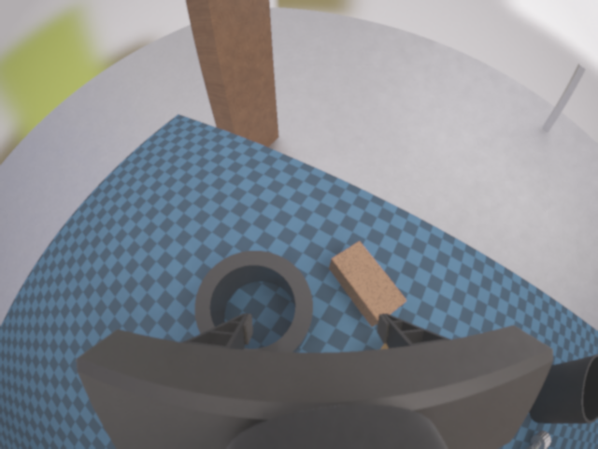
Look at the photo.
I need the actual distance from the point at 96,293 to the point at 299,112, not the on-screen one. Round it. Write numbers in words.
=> Sixty-three inches.
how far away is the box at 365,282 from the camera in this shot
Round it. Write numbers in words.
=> Nine inches.
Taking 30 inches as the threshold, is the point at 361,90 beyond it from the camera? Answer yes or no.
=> Yes.
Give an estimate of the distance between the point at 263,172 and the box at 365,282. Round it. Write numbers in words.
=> Eight inches.
